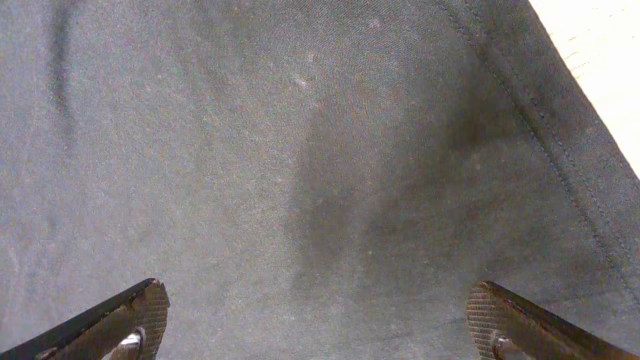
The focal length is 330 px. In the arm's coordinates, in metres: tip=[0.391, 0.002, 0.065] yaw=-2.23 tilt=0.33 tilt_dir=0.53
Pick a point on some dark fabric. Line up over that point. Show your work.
Dark fabric: pixel (323, 159)
Where the gripper would land: (362, 206)
Error right in the image: about -0.020 m
Error up in the image: about 0.021 m
Image right, in the arm's axes = (cos(yaw), sin(yaw)) = (cos(-2.23), sin(-2.23)) = (-0.612, -0.790)
Image up, in the arm's axes = (-sin(yaw), cos(yaw)) = (0.790, -0.612)
Move = error right * image right + error up * image up = -0.020 * (-0.612, -0.790) + 0.021 * (0.790, -0.612) = (0.029, 0.003) m
Target = tip + move = (0.391, 0.002) + (0.029, 0.003) = (0.420, 0.005) m
Length of the move = sqrt(0.029^2 + 0.003^2) = 0.029 m
Lined up to begin with (within 0.02 m)? 0.029 >= 0.02, so no
